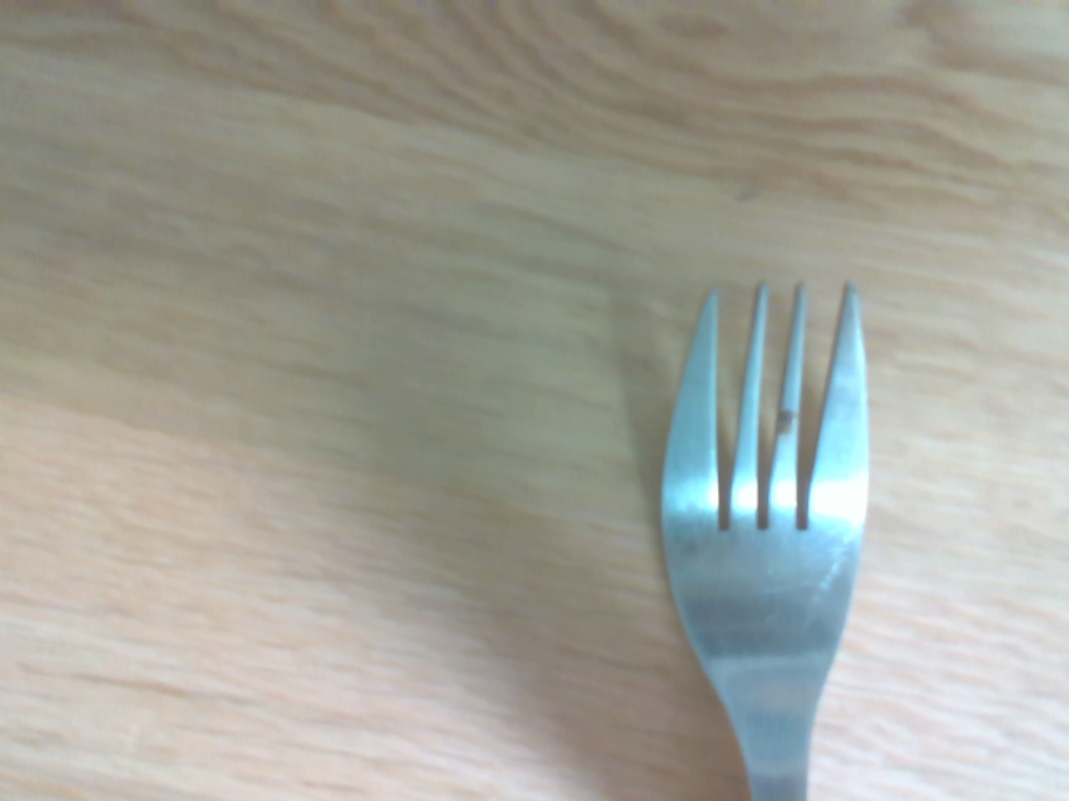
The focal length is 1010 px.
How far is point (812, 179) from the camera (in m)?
0.147
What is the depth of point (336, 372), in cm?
14.9
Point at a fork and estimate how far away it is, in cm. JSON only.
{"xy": [762, 583], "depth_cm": 14.3}
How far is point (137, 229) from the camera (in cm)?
14.9
